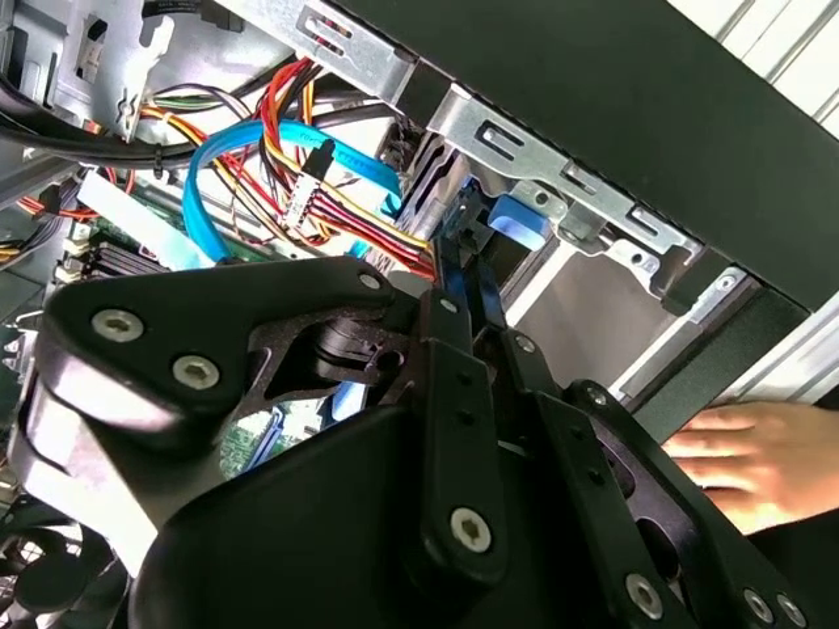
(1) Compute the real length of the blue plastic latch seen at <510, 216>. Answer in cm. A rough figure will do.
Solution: around 2 cm
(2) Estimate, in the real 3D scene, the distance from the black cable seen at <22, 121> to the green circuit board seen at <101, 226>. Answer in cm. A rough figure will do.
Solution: around 12 cm
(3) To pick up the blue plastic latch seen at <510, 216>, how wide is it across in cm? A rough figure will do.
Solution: around 1 cm
